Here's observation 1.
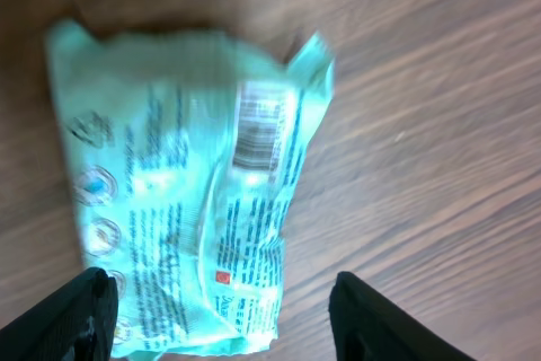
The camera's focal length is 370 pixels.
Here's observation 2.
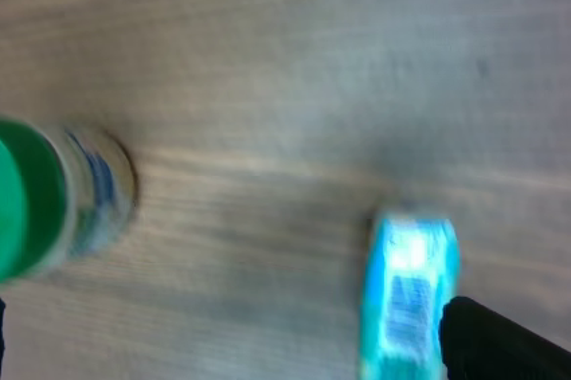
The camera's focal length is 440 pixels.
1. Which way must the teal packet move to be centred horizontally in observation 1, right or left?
Right
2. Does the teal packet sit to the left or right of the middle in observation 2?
Right
